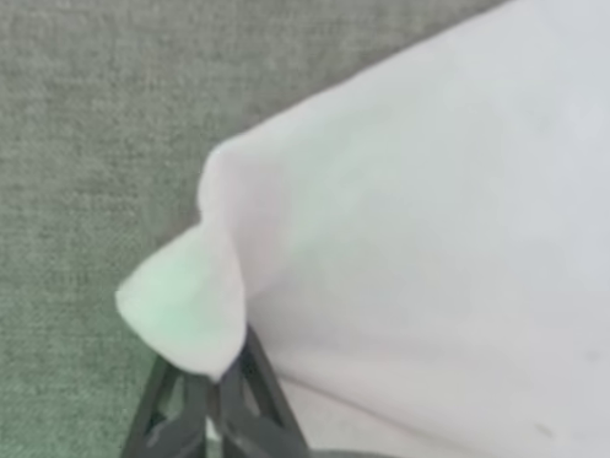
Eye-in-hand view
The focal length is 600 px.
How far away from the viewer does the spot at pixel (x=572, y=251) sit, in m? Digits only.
0.109

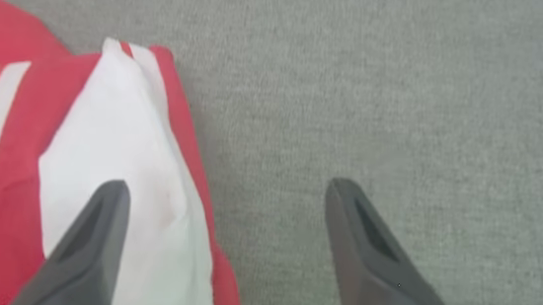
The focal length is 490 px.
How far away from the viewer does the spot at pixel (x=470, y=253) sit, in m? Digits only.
0.190

